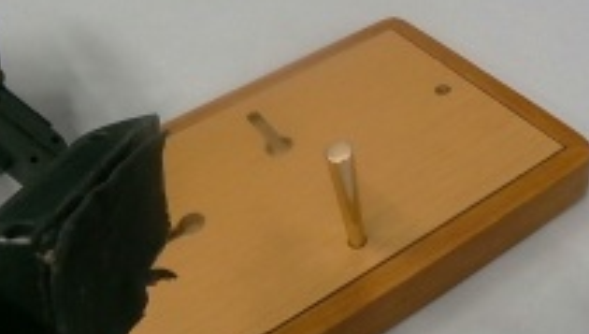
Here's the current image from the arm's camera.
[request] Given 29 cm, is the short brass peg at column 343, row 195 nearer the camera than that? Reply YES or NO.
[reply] YES
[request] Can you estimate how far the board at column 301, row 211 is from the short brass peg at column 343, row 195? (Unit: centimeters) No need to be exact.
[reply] 3 cm
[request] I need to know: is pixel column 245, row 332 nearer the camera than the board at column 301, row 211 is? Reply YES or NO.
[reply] YES
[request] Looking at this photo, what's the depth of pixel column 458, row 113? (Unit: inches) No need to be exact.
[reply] 9 in
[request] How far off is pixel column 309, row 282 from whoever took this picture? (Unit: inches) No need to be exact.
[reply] 7 in
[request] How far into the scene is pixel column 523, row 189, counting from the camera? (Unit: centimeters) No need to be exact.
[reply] 20 cm
